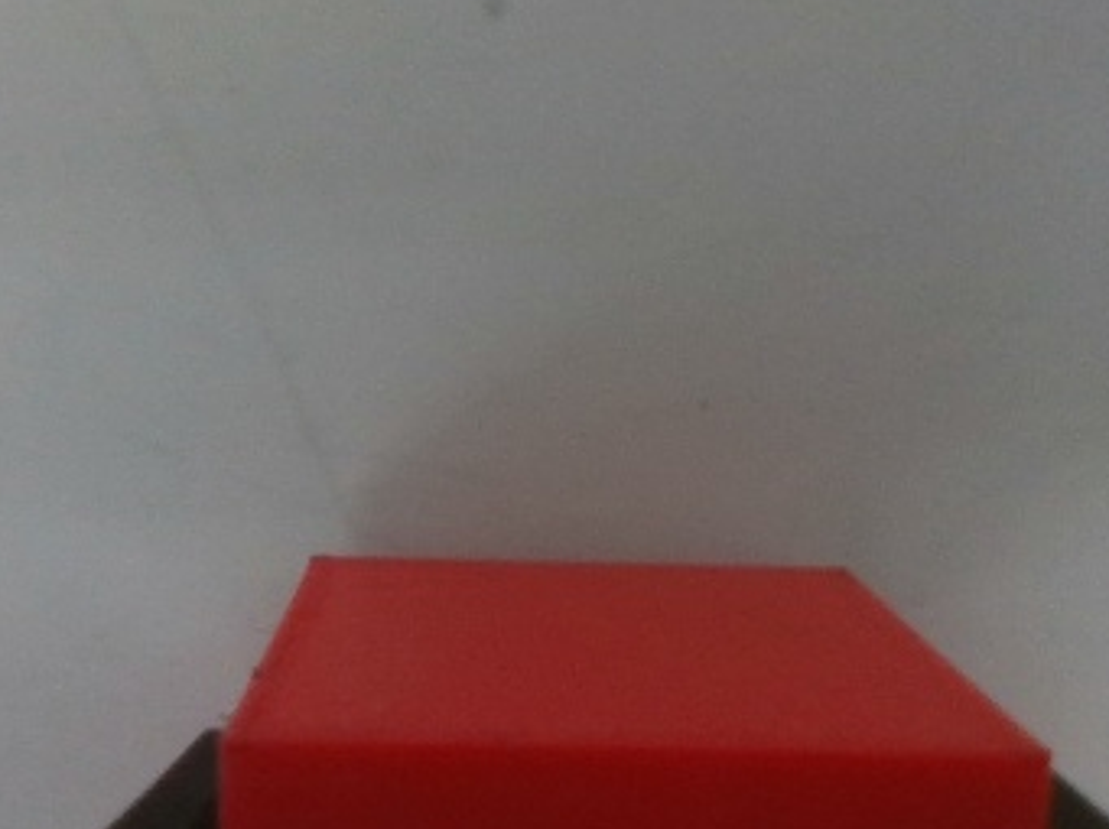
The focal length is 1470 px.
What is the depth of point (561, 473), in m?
0.143
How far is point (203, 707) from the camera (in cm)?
14.2
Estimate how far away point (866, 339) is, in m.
0.144
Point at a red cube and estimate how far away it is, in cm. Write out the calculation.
Location: (632, 807)
Edges: (222, 806), (1045, 806)
Apparent size = 1045 − 222 = 823 px
Real size ≈ 5.4 cm
Depth = focal length × real size / apparent size = 1470 × 5.4 / 823 = 9.6 cm
